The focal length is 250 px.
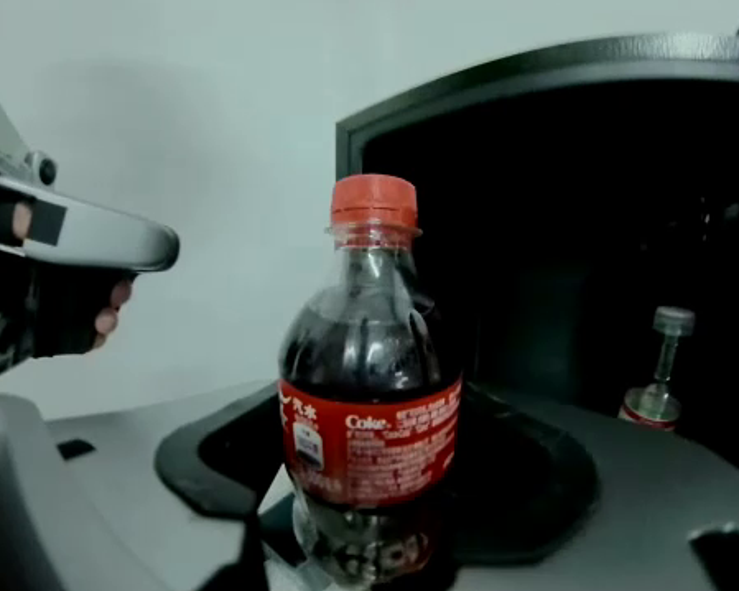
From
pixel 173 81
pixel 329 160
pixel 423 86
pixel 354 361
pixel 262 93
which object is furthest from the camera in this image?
pixel 329 160

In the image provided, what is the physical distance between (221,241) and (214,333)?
0.613ft

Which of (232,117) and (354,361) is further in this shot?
(232,117)

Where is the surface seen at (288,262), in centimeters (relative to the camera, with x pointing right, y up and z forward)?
(-19.0, 7.5, 56.4)

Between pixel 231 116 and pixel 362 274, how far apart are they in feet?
1.866

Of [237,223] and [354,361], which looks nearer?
[354,361]

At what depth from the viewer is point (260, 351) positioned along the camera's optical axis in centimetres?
54.2

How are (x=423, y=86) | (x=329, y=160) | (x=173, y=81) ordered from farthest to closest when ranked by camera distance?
(x=329, y=160)
(x=173, y=81)
(x=423, y=86)

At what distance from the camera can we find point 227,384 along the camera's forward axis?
0.496 m

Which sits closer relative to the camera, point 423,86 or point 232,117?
point 423,86

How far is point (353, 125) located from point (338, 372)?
22.7 centimetres

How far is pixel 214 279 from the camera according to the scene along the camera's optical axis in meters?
0.448

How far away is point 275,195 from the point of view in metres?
0.511

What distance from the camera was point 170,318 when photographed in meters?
0.395

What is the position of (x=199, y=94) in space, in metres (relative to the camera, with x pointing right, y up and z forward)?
(-0.343, 0.387, 0.341)

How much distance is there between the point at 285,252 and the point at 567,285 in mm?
568

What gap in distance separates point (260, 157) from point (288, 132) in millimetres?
102

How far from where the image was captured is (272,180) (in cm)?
49.8

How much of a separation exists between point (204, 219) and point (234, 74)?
330mm

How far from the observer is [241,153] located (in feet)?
1.429

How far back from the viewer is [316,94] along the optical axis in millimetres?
527

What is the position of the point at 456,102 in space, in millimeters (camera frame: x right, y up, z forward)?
(61, 133, 136)

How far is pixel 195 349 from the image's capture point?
1.430 feet
